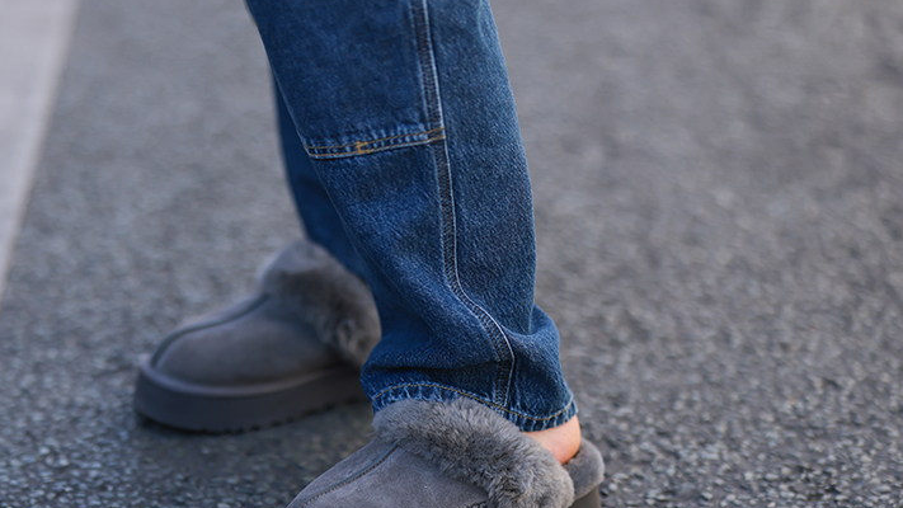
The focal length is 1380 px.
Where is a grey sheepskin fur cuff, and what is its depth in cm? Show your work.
Pixel: (484, 455)
Edge pixels: (385, 407), (573, 501)
Span in the image = sqrt((573 - 385)**2 + (501 - 407)**2) = 210 px
True span ~ 14.4 cm
Depth = focal length * true span / span in the image = 1380 * 14.4 / 210 = 94.6 cm
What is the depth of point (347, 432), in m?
1.128
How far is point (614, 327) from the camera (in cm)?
128.2
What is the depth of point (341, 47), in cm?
88.6
